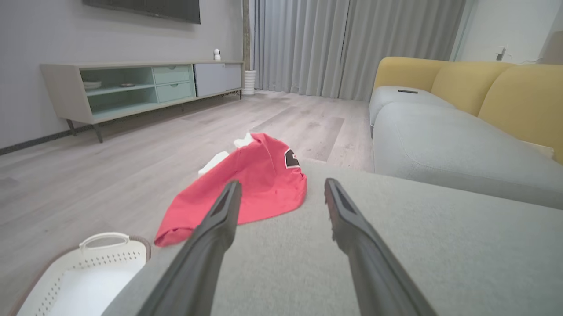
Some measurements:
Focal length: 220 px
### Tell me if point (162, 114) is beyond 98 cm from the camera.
Yes.

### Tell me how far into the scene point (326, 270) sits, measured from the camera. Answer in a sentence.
That's 25.1 cm.

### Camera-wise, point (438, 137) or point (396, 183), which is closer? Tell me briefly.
Point (396, 183).

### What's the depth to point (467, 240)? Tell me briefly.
Roughly 29.1 cm.

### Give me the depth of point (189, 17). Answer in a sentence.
I'd say 220.9 cm.

